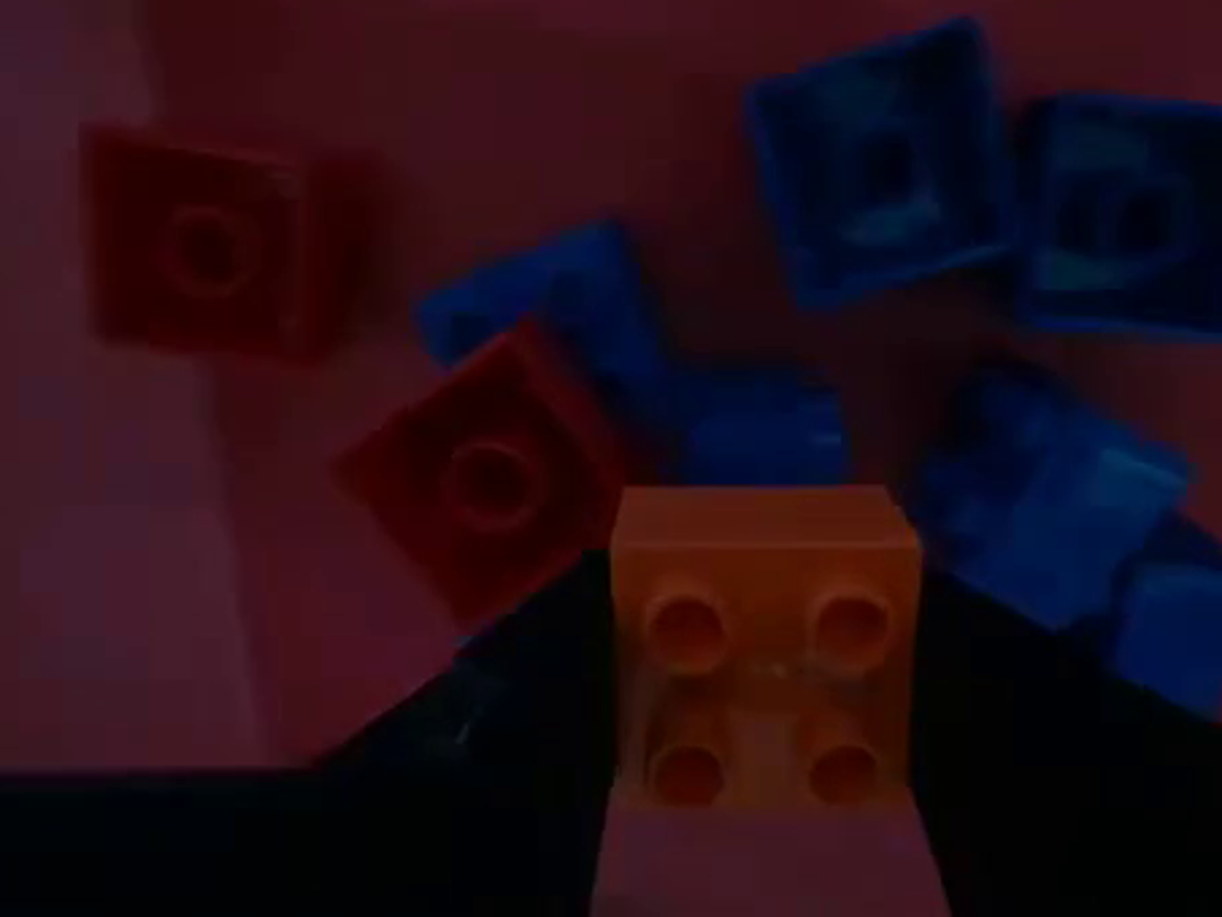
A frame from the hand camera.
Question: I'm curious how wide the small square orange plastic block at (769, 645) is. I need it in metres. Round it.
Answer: Just about 0.03 metres.

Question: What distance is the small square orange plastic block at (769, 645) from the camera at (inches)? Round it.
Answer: Depth: 4 inches.

